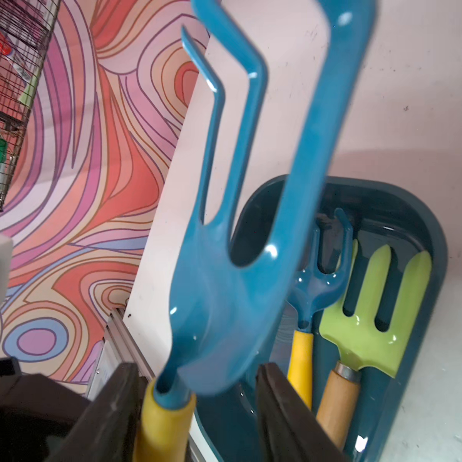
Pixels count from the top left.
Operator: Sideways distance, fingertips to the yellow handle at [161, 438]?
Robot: left by 0.5 in
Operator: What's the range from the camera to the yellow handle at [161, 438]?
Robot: 3.0 in
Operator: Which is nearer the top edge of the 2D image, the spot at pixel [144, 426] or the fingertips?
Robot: the fingertips
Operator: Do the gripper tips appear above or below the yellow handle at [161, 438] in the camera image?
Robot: above
